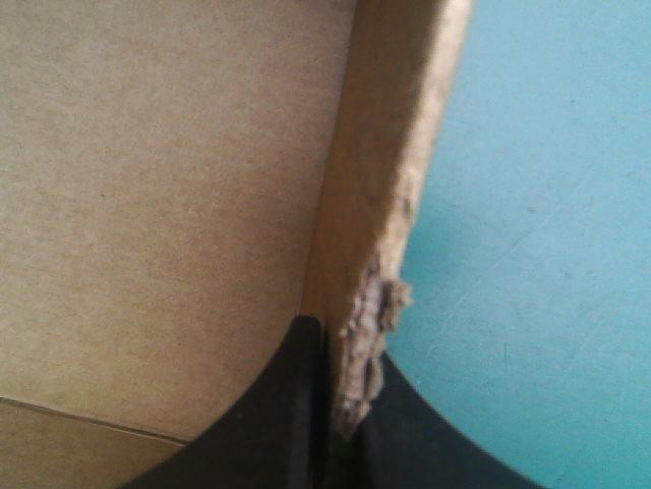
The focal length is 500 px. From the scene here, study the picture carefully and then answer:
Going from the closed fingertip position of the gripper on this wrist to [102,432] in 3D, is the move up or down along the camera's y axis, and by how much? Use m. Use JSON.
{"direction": "down", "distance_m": 0.044}

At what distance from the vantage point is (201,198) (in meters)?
0.176

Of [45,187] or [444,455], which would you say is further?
[45,187]

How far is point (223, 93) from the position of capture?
0.171 metres

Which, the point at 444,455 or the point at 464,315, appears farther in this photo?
the point at 464,315

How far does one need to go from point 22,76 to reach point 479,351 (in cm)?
19.0

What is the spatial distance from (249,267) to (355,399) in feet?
0.335

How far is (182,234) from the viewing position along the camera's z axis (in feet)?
0.583

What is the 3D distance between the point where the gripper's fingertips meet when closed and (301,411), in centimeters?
4.4

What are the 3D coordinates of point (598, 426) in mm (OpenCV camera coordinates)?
(105, 79, 195)

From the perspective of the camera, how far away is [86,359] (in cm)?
18.5

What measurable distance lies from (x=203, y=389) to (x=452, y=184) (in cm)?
11.8

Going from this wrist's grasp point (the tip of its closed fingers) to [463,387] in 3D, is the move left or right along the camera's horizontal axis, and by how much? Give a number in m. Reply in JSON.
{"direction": "right", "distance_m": 0.052}

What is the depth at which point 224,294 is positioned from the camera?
0.180 m

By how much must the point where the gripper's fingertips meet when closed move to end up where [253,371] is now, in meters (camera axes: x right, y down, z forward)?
(-0.027, 0.023, 0.062)

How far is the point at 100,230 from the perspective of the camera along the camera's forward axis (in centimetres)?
17.8

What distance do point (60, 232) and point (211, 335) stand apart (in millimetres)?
64

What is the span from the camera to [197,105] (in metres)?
0.172

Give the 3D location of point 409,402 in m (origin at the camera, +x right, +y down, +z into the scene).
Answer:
(0.014, 0.030, 0.082)

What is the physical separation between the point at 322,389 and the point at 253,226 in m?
0.088

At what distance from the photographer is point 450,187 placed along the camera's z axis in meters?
0.185

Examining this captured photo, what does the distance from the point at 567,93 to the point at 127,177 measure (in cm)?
15.7

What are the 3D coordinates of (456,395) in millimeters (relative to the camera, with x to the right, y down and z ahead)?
(50, 67, 194)

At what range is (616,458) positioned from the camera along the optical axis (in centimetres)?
19.6

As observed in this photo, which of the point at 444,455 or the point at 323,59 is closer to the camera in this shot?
the point at 444,455
